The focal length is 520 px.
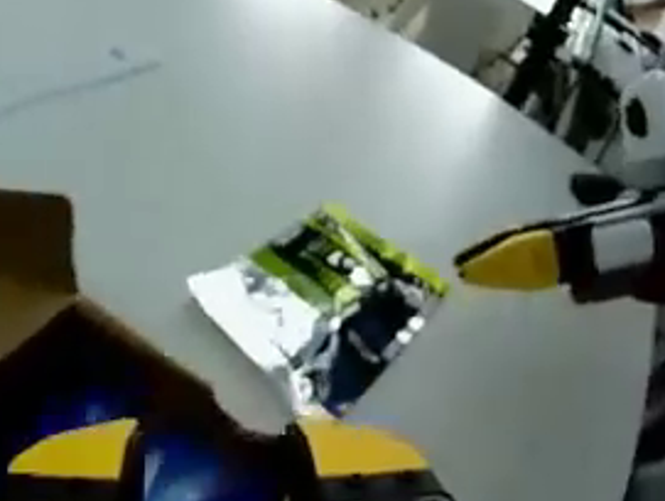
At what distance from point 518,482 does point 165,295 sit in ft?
0.83

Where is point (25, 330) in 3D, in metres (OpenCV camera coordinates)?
(-0.105, 0.030, 0.158)

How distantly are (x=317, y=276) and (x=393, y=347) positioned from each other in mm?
70

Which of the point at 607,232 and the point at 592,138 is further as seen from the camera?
the point at 592,138

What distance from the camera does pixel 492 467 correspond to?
29.7cm

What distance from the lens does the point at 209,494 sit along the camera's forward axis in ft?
0.57

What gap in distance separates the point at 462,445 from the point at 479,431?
0.02 m

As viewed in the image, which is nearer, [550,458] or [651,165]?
[651,165]

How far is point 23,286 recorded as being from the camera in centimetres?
18.1

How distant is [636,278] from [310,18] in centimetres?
62.0

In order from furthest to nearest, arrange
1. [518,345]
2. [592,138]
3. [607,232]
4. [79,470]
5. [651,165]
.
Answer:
1. [592,138]
2. [518,345]
3. [651,165]
4. [607,232]
5. [79,470]

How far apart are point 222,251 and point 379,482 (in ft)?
0.88

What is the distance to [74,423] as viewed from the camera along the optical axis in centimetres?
16.9

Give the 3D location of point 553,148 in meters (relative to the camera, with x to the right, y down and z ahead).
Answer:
(0.321, -0.134, 0.689)

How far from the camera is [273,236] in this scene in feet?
1.20

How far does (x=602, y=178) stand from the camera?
0.65 m

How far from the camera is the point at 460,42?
7.422 feet

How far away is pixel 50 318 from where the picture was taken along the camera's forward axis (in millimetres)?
163

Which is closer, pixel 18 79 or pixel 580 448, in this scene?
pixel 580 448

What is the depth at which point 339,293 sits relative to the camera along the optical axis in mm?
349

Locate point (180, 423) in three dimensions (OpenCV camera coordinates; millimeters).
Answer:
(-55, 67, 185)

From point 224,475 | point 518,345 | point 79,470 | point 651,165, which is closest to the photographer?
point 79,470

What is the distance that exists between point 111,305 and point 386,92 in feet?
1.45
